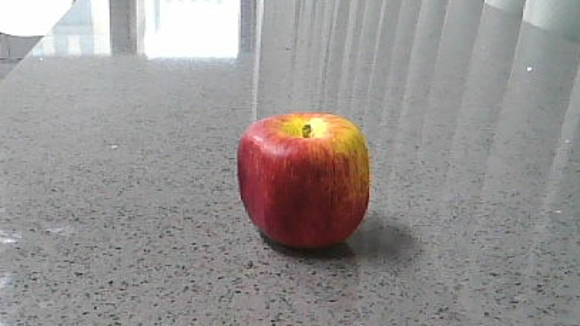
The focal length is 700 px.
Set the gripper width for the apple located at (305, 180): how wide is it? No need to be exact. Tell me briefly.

69 mm

